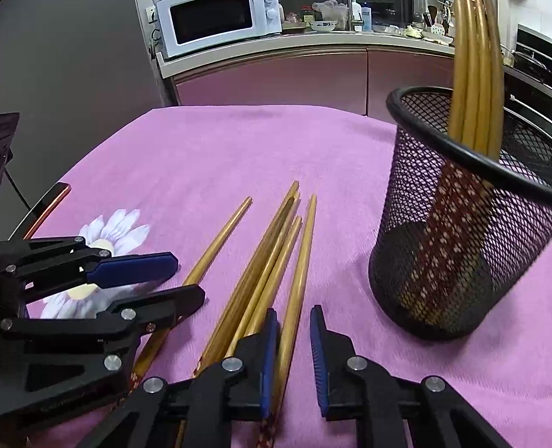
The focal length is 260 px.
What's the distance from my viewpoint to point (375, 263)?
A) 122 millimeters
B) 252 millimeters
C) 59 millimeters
A)
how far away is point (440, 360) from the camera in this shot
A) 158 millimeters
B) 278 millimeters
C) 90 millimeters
C)
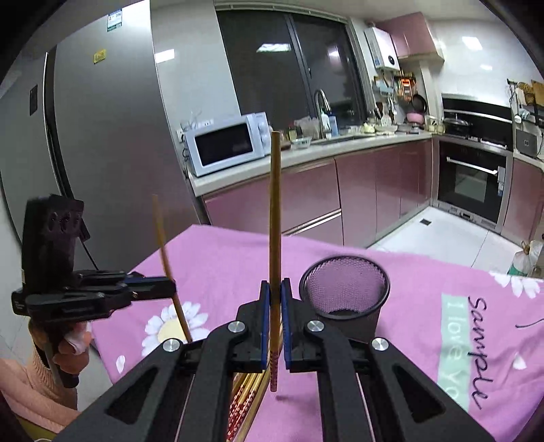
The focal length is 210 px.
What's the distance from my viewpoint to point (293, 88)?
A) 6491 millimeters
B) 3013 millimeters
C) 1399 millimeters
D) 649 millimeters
C)
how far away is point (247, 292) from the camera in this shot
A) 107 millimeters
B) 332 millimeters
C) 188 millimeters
B)
